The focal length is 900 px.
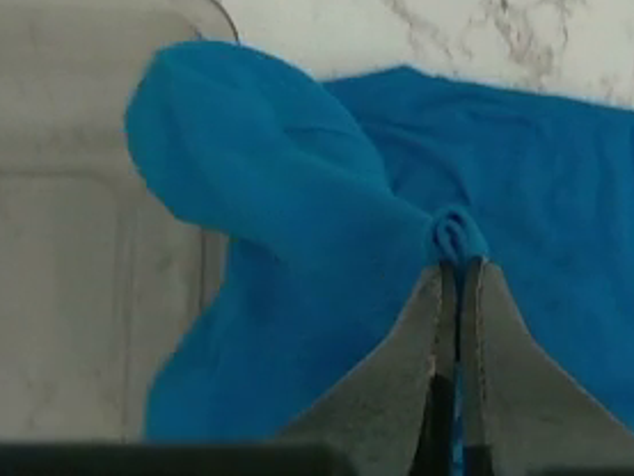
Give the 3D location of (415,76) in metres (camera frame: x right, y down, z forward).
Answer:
(0.055, -0.091, 0.499)

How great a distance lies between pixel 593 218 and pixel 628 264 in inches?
1.24

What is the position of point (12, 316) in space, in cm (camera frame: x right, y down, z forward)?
(-14.7, 3.8, 47.4)

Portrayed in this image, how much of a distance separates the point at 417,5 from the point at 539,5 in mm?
74

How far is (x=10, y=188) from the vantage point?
0.491 metres

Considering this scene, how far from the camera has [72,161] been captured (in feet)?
1.623

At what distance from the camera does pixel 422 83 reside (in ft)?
1.638

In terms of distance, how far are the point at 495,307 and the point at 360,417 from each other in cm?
3.9

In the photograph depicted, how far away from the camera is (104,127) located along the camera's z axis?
19.66 inches

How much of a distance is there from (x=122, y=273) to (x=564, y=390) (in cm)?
40.8

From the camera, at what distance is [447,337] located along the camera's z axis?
0.354 ft

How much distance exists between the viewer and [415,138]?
49.1 cm

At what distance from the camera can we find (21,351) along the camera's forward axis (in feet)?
1.539

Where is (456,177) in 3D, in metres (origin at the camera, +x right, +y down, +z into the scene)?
(0.077, -0.033, 0.488)

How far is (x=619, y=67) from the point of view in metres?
0.513

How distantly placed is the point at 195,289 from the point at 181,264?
0.015 m

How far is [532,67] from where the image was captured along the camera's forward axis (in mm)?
512
